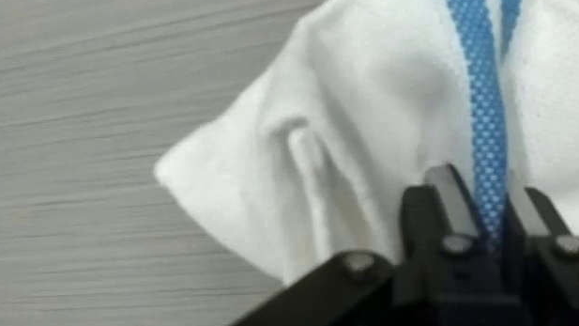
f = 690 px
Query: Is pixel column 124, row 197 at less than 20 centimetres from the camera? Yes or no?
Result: No
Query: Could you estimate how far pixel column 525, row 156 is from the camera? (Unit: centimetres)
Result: 17 centimetres
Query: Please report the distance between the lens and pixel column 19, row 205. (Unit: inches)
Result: 12 inches
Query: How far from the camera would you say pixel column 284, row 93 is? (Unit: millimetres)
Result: 170 millimetres
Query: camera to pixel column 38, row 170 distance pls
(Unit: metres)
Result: 0.29 metres
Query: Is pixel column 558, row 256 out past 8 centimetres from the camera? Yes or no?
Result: Yes
